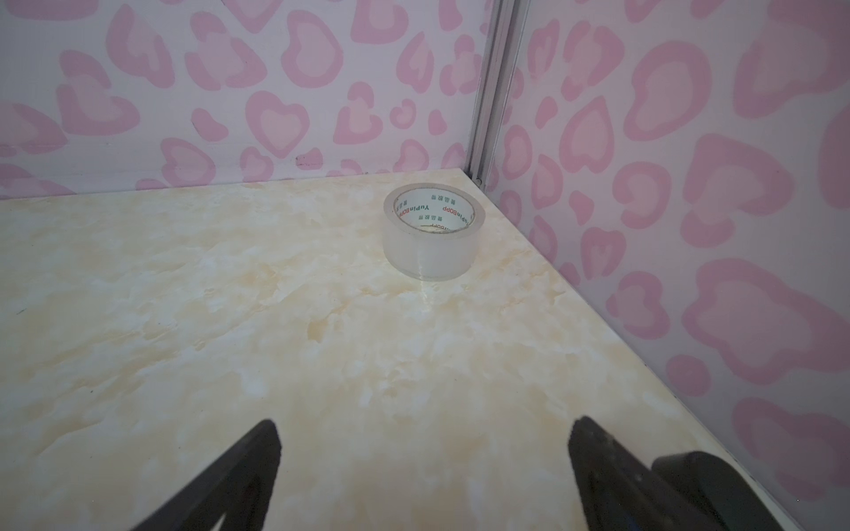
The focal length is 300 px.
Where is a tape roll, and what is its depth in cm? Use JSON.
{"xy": [432, 214], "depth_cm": 33.8}
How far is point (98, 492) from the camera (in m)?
0.149
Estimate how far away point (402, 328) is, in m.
0.239
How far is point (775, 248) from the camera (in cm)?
20.8
